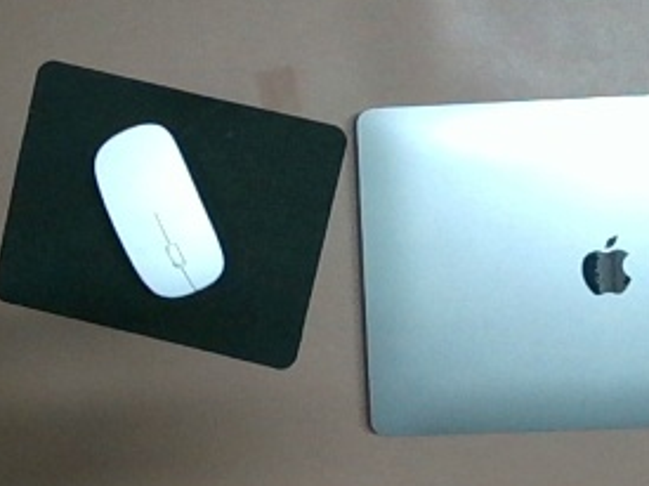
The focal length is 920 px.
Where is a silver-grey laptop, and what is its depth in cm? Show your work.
Position in the image: (617, 258)
Endpoints: (599, 99), (613, 424)
Size in pixels = √((613 - 599)² + (424 - 99)²) = 325 px
Actual size ≈ 20.8 cm
Depth = focal length · actual size / size in pixels = 920 · 20.8 / 325 = 58.9 cm
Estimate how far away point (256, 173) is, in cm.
59.1
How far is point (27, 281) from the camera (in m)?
0.605
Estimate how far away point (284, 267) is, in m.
0.595
